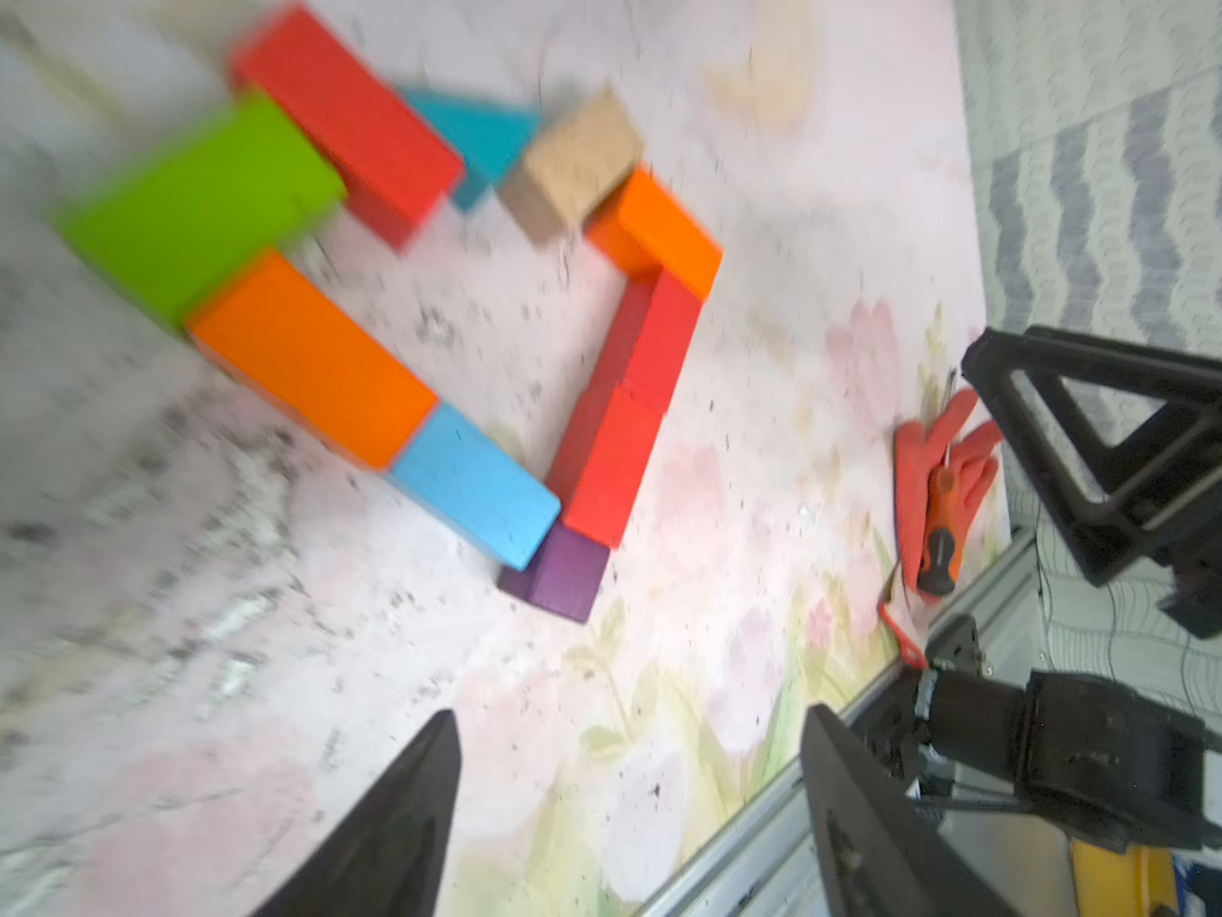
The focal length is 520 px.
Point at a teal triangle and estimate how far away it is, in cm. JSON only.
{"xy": [480, 139], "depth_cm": 18.4}
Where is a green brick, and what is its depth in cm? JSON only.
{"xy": [201, 200], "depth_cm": 13.7}
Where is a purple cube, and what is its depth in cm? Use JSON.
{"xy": [560, 571], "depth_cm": 19.8}
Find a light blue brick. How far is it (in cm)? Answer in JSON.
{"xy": [476, 490], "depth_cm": 18.1}
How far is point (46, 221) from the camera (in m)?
0.140
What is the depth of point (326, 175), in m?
0.156
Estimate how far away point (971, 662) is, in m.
0.463
